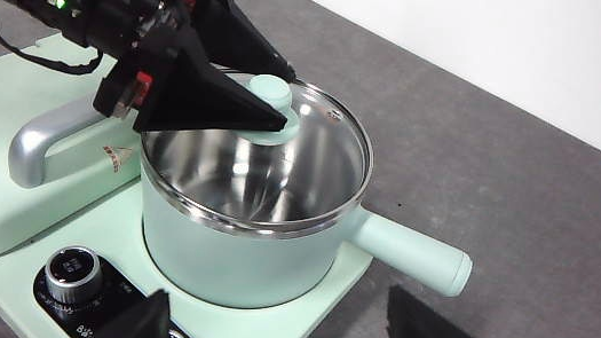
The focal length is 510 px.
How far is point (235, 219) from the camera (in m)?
0.295
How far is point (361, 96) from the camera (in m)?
0.667
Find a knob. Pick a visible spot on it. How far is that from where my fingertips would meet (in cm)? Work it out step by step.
Where the fingertips would meet: at (282, 305), depth ≈ 12.3 cm
Knob: at (74, 266), depth ≈ 33.5 cm
Ahead = object depth - fingertip depth = 33.5 - 12.3 = 21.2 cm
Right of the fingertips ≈ -13.3 cm
Down from the fingertips ≈ 2.5 cm
Distance = √(ahead² + right² + down²) = √(21.2² + (-13.3)² + 2.5²) = 25.2 cm
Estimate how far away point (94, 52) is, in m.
0.487
